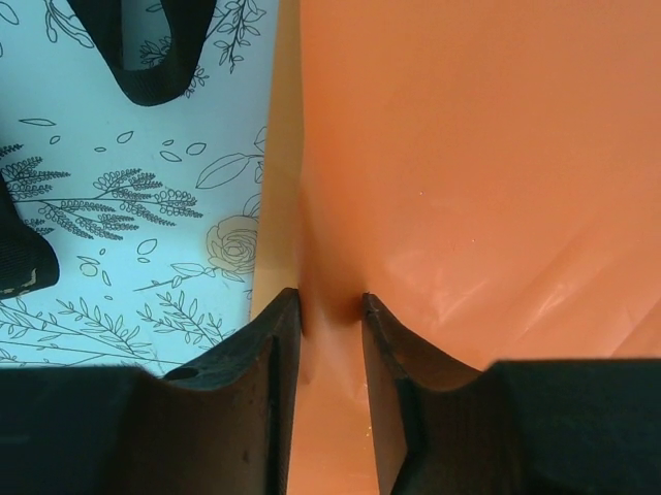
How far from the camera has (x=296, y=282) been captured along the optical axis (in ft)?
0.545

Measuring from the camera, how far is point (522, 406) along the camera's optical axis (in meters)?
0.033

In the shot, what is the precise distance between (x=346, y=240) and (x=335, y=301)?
0.090 ft

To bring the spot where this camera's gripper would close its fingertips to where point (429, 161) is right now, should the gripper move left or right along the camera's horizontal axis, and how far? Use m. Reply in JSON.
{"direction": "right", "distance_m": 0.037}

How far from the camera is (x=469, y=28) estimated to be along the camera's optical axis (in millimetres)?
126

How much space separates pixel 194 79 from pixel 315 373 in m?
0.135

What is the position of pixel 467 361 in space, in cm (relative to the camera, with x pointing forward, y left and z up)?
(20.8, -7.3, -5.9)

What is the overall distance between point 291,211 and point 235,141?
3.2 centimetres

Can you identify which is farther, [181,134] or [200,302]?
[200,302]

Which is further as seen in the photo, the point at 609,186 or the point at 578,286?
the point at 578,286

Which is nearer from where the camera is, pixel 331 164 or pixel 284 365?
pixel 284 365

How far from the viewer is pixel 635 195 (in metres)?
0.172

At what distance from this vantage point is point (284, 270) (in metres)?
0.163

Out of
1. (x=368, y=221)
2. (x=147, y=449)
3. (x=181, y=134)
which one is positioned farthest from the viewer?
(x=368, y=221)

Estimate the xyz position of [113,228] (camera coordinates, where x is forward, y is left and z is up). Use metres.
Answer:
(0.141, 0.075, 0.007)

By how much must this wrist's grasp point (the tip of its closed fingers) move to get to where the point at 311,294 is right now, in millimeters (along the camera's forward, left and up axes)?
(16, 7, 0)

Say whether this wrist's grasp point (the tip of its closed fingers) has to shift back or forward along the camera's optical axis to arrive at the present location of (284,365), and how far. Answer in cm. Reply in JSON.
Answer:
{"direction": "back", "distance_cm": 4.1}

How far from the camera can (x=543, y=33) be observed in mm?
131

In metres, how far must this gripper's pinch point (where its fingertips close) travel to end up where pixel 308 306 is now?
0.022

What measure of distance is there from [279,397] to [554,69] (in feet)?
0.457

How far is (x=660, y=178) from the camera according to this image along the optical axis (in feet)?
0.552

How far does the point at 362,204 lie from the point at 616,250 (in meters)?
0.127

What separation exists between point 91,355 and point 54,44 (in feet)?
0.394

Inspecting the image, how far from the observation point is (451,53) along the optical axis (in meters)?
0.130

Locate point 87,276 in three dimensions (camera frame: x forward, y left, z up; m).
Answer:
(0.150, 0.089, -0.011)

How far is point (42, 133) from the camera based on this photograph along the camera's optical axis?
4.78 inches

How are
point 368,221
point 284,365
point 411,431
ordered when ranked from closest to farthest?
point 411,431 < point 284,365 < point 368,221
